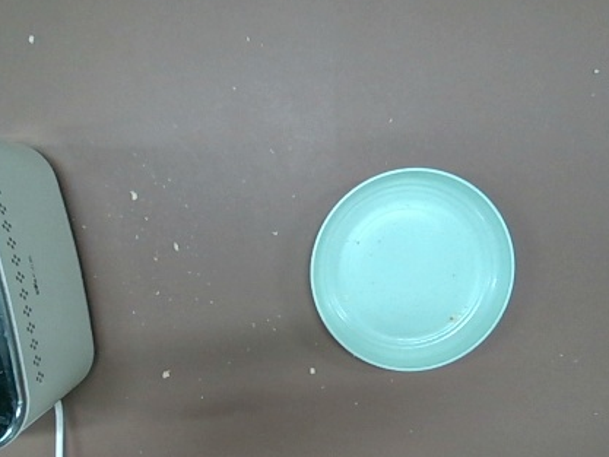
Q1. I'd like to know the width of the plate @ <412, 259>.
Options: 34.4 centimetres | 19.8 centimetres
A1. 19.8 centimetres

